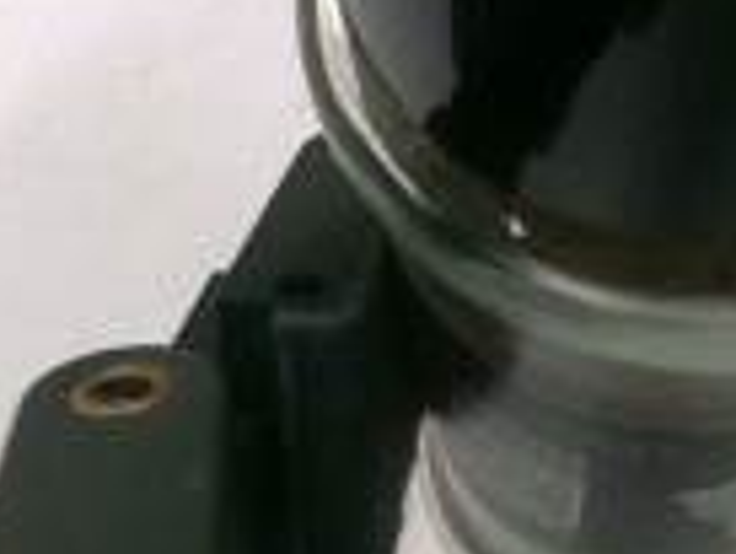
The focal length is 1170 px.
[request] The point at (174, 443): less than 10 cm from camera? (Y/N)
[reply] Y
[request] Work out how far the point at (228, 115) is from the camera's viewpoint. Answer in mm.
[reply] I'd say 260 mm.
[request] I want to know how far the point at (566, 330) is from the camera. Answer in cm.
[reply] The depth is 6.5 cm.
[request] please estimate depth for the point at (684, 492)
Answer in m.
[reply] Maybe 0.084 m.
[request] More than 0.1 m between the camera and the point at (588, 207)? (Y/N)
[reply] N
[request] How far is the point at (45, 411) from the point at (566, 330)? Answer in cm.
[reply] Looks like 3.2 cm.
